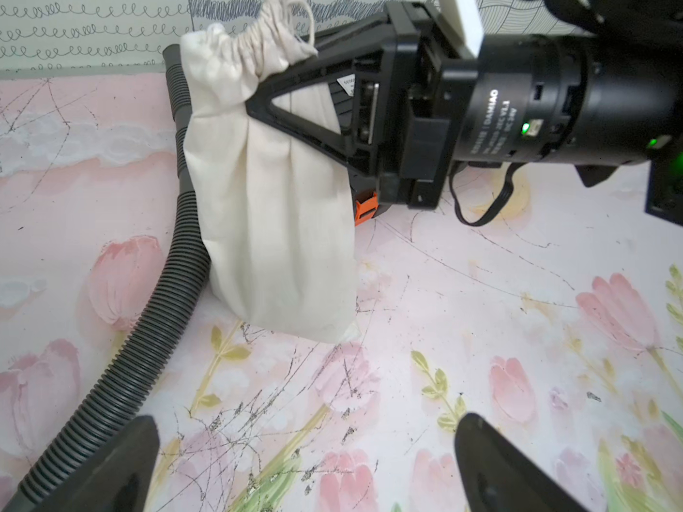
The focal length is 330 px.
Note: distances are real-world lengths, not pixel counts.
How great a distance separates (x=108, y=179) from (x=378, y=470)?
0.454 meters

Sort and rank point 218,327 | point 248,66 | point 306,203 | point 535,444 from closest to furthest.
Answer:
point 248,66 → point 306,203 → point 218,327 → point 535,444

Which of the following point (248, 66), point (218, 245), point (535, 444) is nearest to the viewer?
point (248, 66)

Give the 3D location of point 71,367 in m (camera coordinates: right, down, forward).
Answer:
(-0.275, 0.106, 0.304)

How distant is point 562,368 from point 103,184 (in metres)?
0.616

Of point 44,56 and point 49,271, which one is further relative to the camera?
point 44,56

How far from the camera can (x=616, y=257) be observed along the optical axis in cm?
53.0

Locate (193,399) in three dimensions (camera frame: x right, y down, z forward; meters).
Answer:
(-0.152, 0.137, 0.321)

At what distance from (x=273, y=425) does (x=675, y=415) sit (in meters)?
0.479

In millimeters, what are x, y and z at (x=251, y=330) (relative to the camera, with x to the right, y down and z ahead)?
(-104, 78, 361)

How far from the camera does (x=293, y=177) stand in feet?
0.648

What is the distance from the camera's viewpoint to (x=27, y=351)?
300 millimetres

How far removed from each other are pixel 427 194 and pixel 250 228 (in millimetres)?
116

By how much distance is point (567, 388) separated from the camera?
1.389ft

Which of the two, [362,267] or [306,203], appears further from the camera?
[362,267]

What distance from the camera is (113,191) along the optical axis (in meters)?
0.388

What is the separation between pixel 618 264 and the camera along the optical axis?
20.61 inches

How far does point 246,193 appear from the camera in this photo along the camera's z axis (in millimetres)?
204

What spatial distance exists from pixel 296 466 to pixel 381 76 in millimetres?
326

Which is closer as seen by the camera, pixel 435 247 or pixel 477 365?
pixel 477 365

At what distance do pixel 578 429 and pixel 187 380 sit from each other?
1.435 feet

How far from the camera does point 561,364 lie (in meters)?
0.435

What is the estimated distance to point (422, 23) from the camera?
0.507ft
